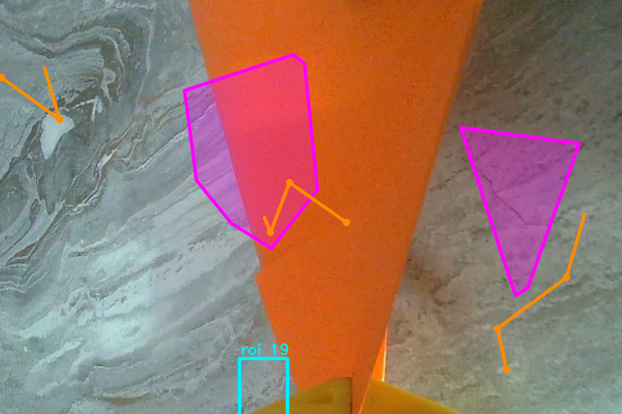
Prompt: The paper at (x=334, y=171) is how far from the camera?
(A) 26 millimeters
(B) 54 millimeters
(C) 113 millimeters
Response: (C) 113 millimeters

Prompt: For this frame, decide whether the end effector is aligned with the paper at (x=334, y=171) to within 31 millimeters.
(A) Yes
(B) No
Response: (B) No

